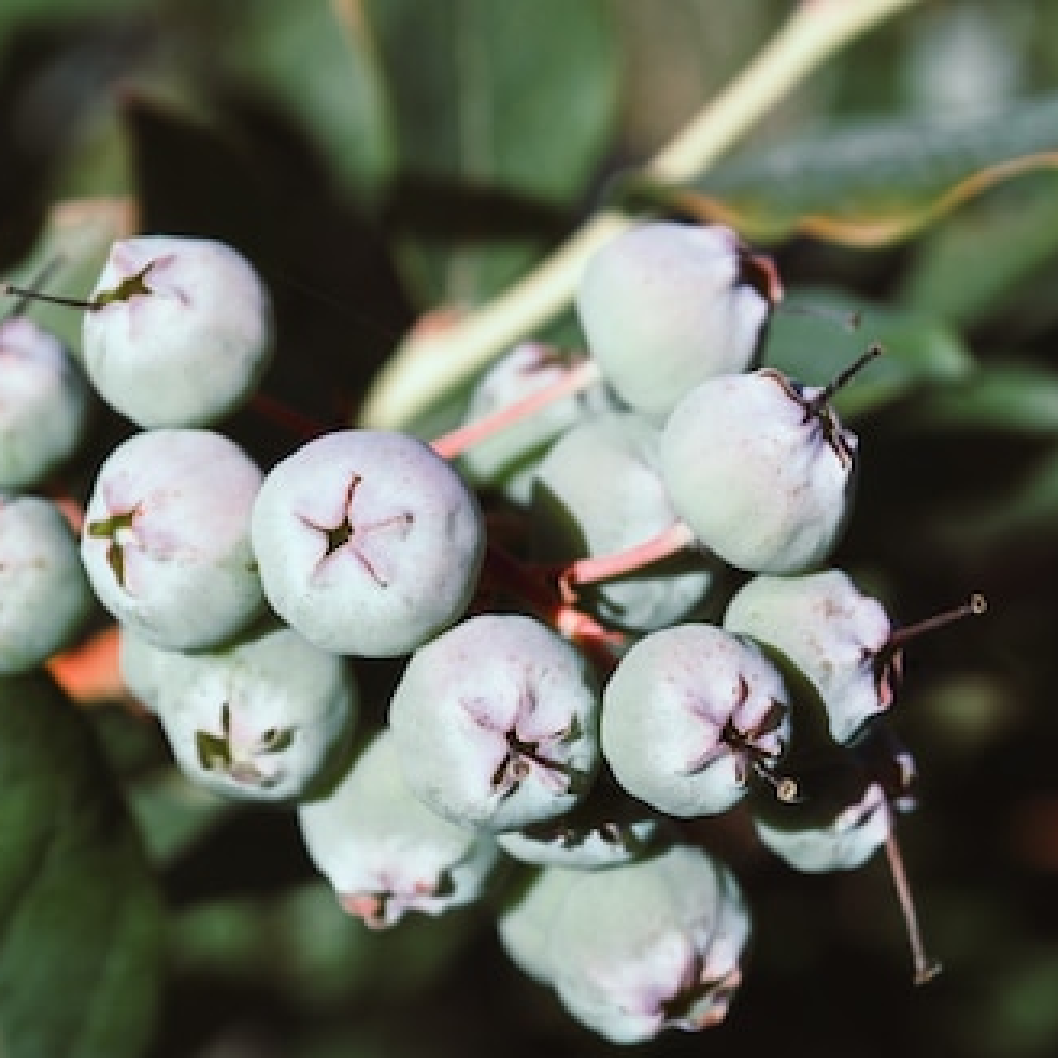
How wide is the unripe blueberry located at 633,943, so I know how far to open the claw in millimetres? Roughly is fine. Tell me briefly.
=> Around 13 mm, I'd say.
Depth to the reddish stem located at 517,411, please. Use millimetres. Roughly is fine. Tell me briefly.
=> 172 mm.
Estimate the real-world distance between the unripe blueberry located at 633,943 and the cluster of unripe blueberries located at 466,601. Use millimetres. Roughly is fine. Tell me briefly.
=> 20 mm or so.
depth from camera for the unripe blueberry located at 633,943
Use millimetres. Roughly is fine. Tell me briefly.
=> 162 mm.
